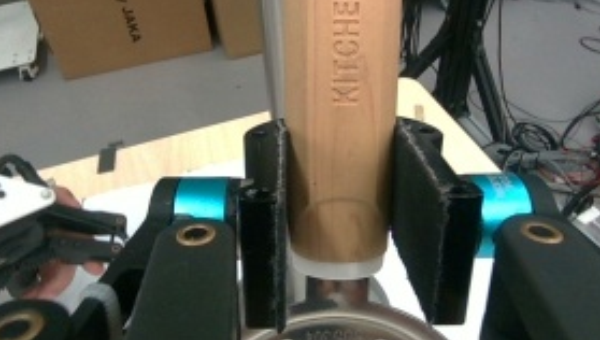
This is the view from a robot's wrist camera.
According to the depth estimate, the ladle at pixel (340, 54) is 9 cm from the camera.
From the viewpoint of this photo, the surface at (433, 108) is 64 cm away.
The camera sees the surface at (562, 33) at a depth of 190 cm.
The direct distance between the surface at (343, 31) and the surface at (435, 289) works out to 5 cm.
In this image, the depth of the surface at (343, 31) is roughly 9 cm.
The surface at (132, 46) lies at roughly 188 cm from the camera.
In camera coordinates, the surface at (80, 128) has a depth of 169 cm.
